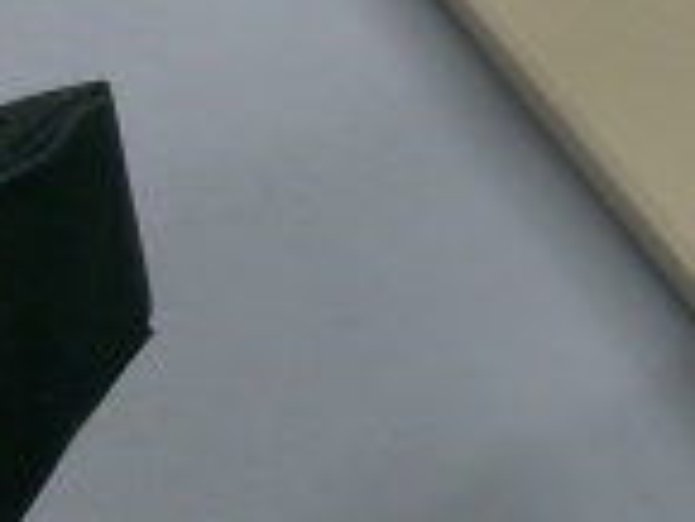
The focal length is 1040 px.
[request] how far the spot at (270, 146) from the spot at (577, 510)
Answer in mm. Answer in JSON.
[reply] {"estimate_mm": 79}
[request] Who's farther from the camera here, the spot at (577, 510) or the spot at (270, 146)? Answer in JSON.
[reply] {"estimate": "spot at (270, 146)"}
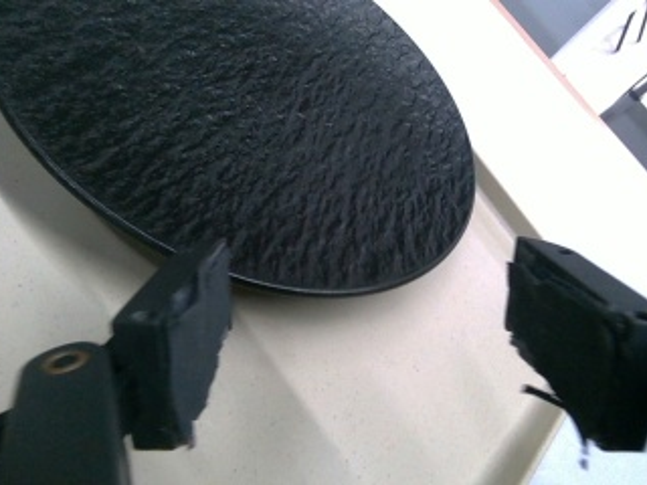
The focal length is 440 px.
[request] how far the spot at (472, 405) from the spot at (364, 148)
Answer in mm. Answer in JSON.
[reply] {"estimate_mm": 123}
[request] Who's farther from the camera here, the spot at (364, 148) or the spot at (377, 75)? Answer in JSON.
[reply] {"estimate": "spot at (377, 75)"}
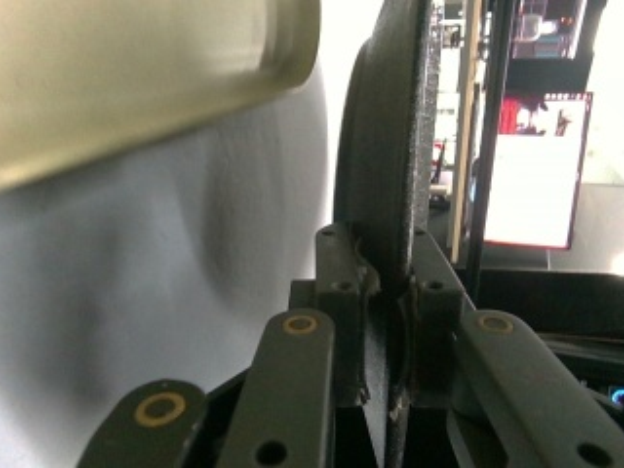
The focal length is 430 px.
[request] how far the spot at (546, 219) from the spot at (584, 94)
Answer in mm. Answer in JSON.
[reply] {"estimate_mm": 542}
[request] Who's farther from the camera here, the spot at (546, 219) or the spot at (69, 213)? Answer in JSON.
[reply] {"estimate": "spot at (546, 219)"}
